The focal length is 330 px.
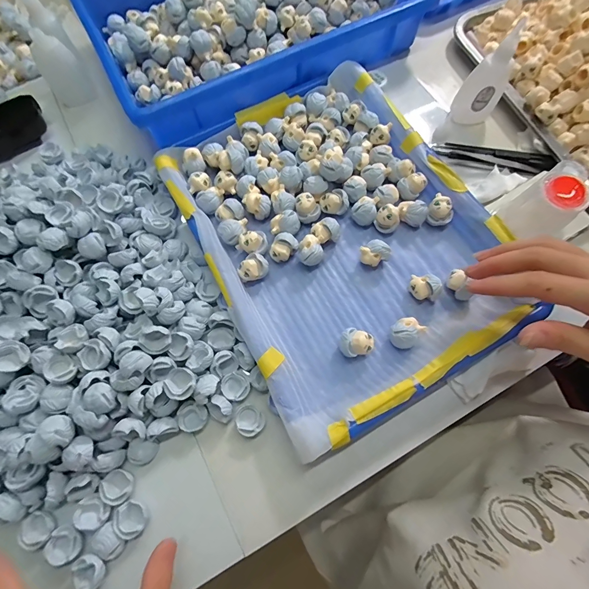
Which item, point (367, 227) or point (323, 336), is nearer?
point (323, 336)

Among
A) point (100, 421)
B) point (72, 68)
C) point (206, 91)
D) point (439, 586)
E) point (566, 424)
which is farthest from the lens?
point (72, 68)

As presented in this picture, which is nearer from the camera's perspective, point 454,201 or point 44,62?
point 454,201

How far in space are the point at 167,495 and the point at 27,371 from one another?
0.504 ft

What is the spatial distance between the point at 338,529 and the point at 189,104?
47.5cm

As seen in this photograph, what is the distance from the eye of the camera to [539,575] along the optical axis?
175mm

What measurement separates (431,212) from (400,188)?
3.9 cm

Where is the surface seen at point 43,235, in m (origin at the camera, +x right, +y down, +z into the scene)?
(-0.217, -0.051, 0.283)

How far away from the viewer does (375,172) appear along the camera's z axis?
0.327 metres

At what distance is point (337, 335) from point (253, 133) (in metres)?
0.228

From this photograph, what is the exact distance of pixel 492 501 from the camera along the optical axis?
0.229 metres

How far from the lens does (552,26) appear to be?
36.4 cm

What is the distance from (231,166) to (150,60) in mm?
193

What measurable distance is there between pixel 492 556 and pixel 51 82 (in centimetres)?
59.0

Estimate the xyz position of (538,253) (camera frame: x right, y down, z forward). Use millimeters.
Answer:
(166, -28, 223)

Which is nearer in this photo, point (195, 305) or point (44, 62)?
point (195, 305)

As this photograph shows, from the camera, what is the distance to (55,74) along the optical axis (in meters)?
0.370

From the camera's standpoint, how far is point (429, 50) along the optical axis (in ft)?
1.377

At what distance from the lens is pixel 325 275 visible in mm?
315

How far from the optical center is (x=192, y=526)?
0.256 metres

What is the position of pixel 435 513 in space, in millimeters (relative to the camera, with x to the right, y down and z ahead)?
(111, 172, 256)

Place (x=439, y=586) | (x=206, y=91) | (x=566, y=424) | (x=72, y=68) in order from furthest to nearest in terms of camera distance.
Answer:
(x=72, y=68) → (x=206, y=91) → (x=566, y=424) → (x=439, y=586)

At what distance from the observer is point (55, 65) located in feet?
1.197
